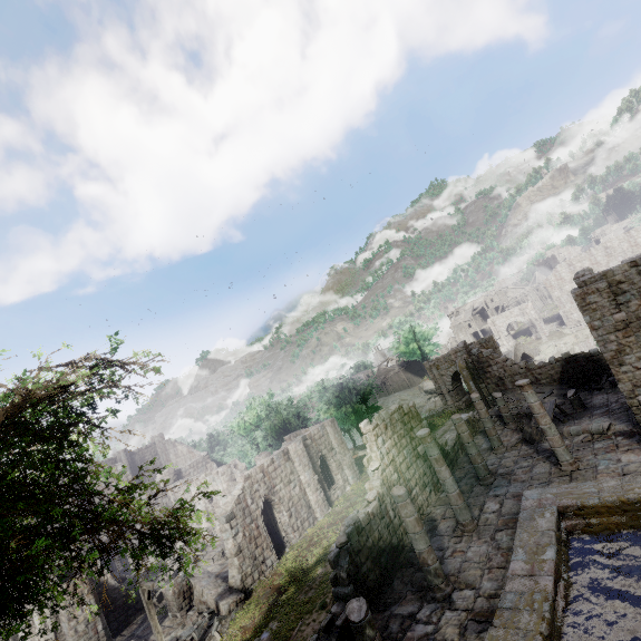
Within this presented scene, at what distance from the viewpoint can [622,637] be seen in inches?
313

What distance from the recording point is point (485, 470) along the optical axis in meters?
16.6

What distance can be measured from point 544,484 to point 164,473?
37280 millimetres

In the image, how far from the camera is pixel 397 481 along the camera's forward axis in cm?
1601

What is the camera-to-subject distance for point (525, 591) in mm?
9614

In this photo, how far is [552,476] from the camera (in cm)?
1480

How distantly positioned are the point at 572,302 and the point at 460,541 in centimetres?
5741

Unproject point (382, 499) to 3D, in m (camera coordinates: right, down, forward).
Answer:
(2.59, 7.48, 14.75)

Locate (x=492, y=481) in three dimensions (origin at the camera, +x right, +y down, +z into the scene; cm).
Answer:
(794, 746, 1644)

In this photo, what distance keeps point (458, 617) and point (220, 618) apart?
47.9ft

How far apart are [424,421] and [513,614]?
1094 centimetres

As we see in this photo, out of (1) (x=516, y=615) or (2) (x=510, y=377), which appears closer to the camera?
(1) (x=516, y=615)

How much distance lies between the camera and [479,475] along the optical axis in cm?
1664

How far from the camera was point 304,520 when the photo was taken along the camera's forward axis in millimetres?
25885

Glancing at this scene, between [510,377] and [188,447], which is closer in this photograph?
[510,377]

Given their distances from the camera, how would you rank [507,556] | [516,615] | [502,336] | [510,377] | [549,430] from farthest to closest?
[502,336] → [510,377] → [549,430] → [507,556] → [516,615]

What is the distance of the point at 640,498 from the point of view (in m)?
10.9

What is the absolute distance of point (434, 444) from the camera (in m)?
14.4

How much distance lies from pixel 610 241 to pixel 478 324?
26647mm

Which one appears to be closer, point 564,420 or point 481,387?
point 564,420

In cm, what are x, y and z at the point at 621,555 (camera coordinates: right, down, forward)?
(845, 663, 997)

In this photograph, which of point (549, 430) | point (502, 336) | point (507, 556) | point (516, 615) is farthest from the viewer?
point (502, 336)

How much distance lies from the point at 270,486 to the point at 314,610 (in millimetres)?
9340
